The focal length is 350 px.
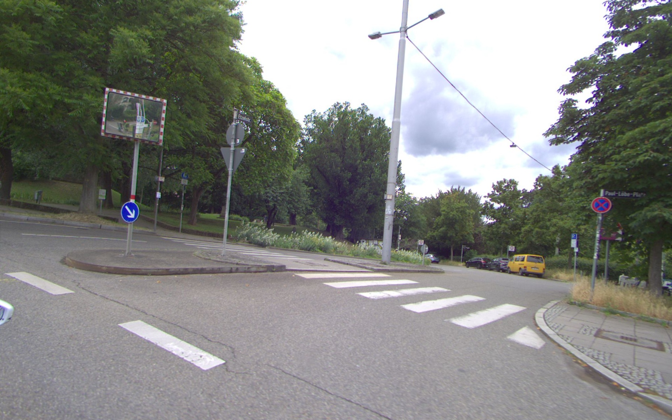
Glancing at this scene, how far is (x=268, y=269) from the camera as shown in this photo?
27.5 feet

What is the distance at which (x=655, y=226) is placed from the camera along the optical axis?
28.1ft

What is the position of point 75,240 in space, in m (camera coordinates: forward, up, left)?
(9.44, -0.57, 7.15)

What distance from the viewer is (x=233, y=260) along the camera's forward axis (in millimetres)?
8427

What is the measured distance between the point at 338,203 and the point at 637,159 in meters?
27.9

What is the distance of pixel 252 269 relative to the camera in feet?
26.3

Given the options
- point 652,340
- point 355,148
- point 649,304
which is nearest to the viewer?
point 652,340

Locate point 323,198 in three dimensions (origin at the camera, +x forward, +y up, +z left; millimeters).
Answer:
(36368, 2099, 1425)

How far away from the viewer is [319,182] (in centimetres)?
4007

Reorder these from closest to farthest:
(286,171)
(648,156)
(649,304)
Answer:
1. (648,156)
2. (649,304)
3. (286,171)

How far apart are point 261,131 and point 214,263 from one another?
1288 centimetres

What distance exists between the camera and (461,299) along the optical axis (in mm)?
8682

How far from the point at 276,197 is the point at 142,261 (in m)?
21.4

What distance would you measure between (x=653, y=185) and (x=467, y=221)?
4623 cm

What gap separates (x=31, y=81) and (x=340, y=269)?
1003 centimetres

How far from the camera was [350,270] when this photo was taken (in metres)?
11.0

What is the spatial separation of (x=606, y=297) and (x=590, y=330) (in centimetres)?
313

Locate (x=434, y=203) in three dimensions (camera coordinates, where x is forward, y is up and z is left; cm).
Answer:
(6328, 289, -1782)

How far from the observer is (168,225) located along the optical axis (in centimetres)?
2111

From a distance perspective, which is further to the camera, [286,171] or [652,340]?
[286,171]

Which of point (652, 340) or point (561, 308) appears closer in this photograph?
point (652, 340)

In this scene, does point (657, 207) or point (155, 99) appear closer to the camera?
point (155, 99)

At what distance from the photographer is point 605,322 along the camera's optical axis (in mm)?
7412
